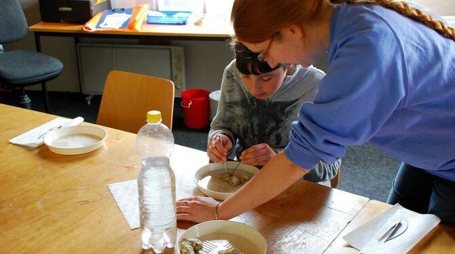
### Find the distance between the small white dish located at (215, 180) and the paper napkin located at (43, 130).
Looks like 70 cm.

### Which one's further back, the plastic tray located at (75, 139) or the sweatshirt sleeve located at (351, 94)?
That's the plastic tray.

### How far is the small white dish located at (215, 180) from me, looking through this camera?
It's about 213 cm away.

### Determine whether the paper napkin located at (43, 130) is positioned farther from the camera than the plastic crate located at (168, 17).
No

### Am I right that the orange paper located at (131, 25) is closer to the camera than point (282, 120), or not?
No

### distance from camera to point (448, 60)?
174 cm.

